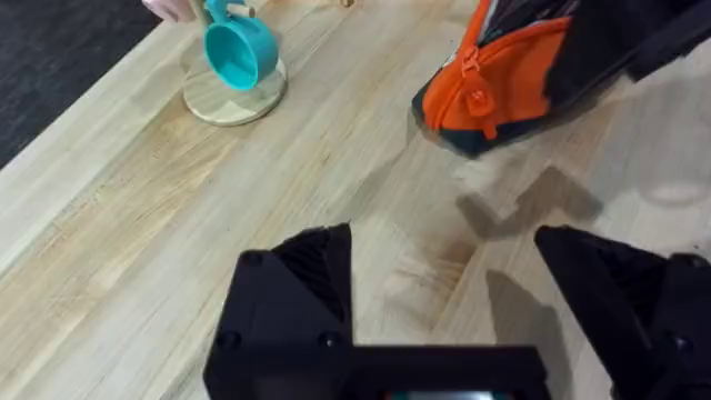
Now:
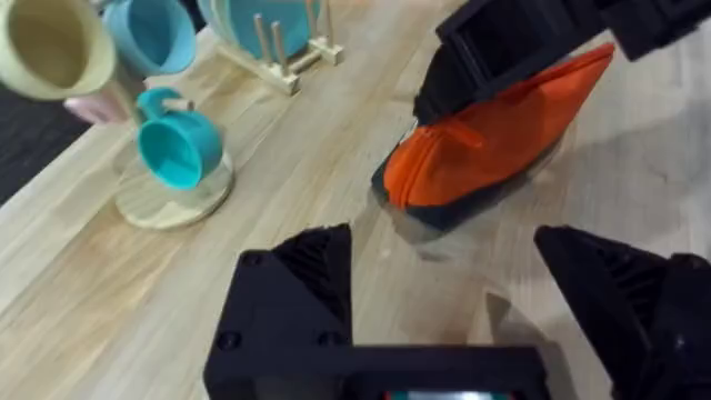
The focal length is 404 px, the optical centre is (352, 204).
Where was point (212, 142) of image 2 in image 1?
[269, 49]
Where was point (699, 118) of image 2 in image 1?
out of view
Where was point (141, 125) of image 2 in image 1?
[207, 26]
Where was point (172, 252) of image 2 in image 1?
[229, 146]
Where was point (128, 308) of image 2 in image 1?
[192, 187]
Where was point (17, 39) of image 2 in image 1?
out of view
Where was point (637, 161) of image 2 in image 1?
[689, 109]
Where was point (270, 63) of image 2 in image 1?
out of view
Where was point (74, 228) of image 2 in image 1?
[149, 115]
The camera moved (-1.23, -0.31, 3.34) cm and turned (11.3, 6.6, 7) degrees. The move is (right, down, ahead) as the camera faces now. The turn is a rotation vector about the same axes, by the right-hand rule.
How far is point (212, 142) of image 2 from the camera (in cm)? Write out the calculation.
Match in image 1: (269, 49)
Lens distortion: small
With the camera's turn undone = (269, 49) rotated by (-11.3, -6.6, -7) degrees = (211, 145)
Disparity in y = 145 − 142 = 3 px, too small to triangulate
Depth by eye ≈ 29.6 cm
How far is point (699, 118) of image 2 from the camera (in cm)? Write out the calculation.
Match in image 1: out of view, so can't triangulate
Depth by eye ≈ 38.5 cm
